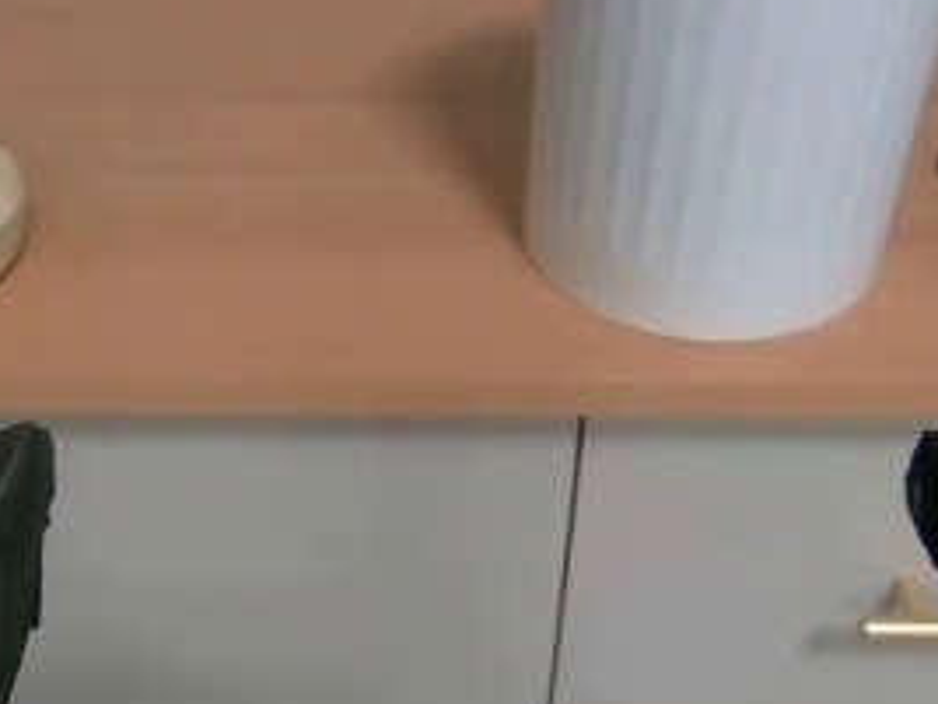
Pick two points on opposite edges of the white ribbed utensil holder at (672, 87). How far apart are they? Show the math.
Physical span ≈ 12.0 cm
Edge pixels: (538, 77), (922, 107)
Span in the image = √((922 − 538)² + (107 − 77)²) = 385 px
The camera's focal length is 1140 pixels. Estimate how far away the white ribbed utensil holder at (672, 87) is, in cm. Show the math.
Depth = focal length × physical span ÷ span in the image = 1140 × 12.0 ÷ 385 = 35.5 cm
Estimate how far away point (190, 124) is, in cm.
50.1
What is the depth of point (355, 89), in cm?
52.7
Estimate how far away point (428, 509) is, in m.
0.44
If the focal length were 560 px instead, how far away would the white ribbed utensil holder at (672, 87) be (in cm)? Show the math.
Depth = focal length × physical span ÷ span in the image = 560 × 12.0 ÷ 385 = 17.5 cm
